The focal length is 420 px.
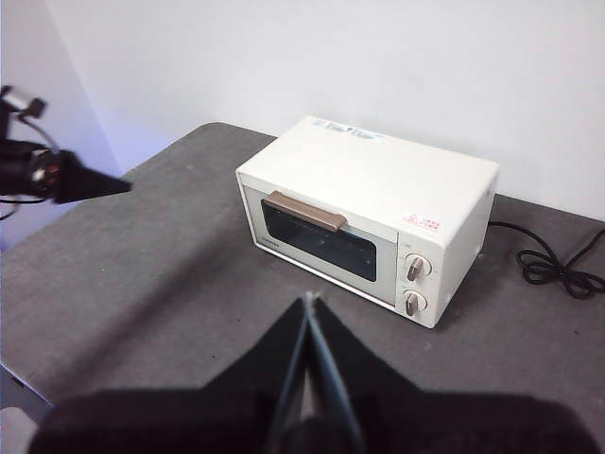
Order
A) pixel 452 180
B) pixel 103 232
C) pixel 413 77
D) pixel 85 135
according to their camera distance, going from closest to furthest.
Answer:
pixel 452 180
pixel 413 77
pixel 103 232
pixel 85 135

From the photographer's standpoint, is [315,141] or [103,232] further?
[103,232]

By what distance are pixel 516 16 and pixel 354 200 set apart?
1.357 feet

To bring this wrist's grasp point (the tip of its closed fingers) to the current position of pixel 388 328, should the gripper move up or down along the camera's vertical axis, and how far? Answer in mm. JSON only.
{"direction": "down", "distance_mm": 138}

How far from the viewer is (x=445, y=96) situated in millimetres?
836

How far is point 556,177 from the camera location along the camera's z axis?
817 millimetres

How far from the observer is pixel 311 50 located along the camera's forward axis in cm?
93.6

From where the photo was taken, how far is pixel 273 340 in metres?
0.10

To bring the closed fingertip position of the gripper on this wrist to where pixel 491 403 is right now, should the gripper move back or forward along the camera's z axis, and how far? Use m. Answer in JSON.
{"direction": "back", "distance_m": 0.077}

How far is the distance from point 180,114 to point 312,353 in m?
1.31

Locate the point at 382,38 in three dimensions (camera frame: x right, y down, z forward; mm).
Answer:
(140, -365, 833)

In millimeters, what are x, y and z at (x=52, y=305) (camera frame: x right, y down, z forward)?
(-467, 146, 776)

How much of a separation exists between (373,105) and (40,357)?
790 millimetres

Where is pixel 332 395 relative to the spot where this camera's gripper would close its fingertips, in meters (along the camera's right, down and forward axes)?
(0.005, 0.010, -0.044)

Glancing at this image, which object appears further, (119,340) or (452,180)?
(119,340)

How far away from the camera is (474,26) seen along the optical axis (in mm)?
732

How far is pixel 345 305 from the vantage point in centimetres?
71.8

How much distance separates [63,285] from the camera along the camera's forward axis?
0.81 meters

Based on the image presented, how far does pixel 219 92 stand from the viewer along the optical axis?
3.836ft

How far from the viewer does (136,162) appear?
5.278 ft

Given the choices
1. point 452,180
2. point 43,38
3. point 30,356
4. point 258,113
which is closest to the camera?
point 452,180

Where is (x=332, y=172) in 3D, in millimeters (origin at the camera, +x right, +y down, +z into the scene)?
(34, -83, 663)

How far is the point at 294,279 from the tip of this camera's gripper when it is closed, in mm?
642

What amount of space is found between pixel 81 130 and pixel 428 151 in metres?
1.28

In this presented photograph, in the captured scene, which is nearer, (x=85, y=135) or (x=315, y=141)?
(x=315, y=141)

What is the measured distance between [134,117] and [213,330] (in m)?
1.02

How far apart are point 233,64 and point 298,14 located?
251 mm
